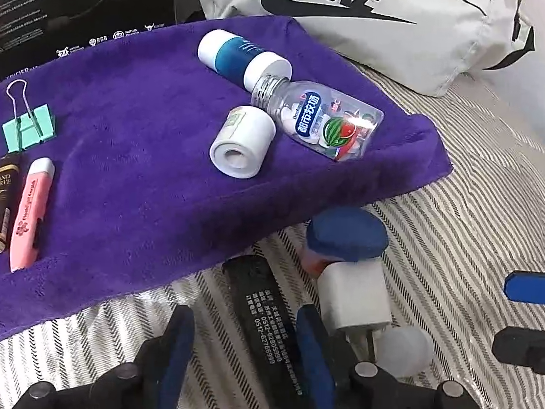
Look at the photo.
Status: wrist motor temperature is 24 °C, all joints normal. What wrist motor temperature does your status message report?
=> The wrist motor temperature is 24 °C.
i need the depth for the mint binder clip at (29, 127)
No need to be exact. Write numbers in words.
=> seventeen centimetres
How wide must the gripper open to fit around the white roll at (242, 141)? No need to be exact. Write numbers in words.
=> three centimetres
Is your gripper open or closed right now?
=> My gripper is open.
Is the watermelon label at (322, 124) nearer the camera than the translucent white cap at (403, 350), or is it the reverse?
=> the translucent white cap
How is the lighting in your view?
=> Bright and fairly even
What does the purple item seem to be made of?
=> Soft, fuzzy fabric
